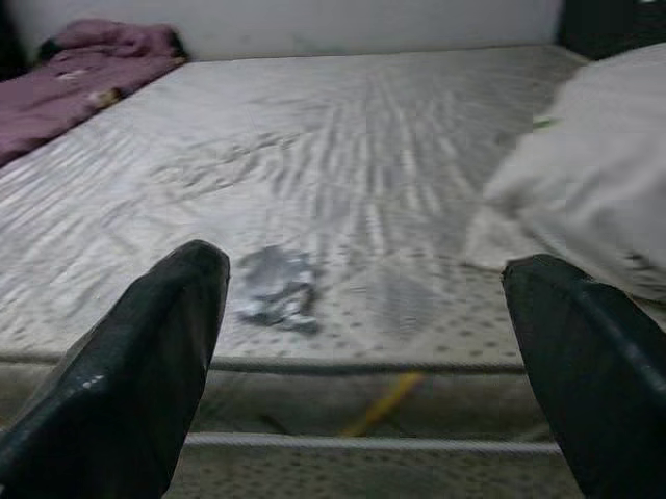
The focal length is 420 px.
Seen from the camera, point [464, 180] lies at a depth of 612mm.
Point [437, 379] sits 340mm from the camera.
Of point [241, 336] and point [363, 171], the shallower in depth is point [241, 336].
Comparing point [384, 169] and point [409, 334], the more distant object is point [384, 169].
The estimated distance from point [464, 180] to point [437, 379] is 355mm.
